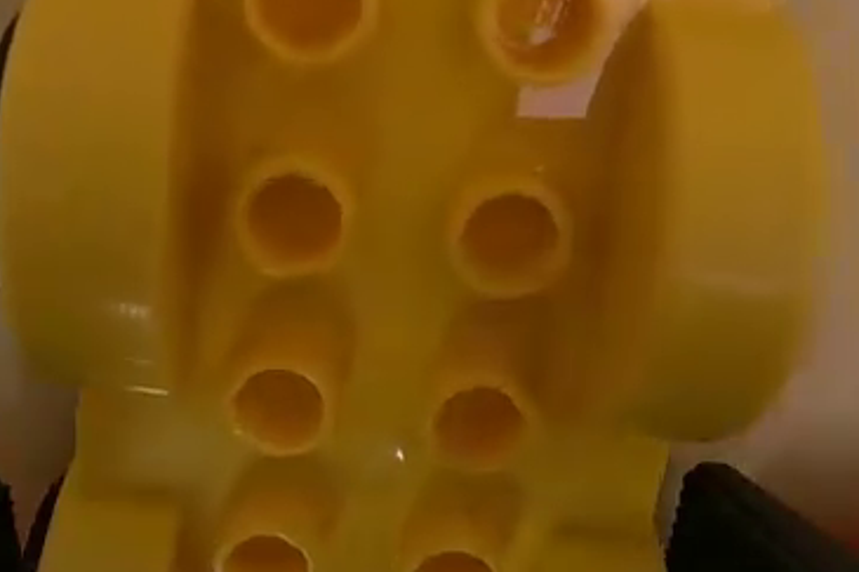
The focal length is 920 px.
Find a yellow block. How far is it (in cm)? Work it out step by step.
Location: (398, 203)
Endpoints: (5, 307), (810, 307)
Span in the image = 810 - 5 = 805 px
True span ≈ 5.5 cm
Depth = focal length · true span / span in the image = 920 · 5.5 / 805 = 6.3 cm
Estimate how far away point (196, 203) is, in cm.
6.8
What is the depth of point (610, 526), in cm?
7.7
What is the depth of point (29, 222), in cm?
6.1
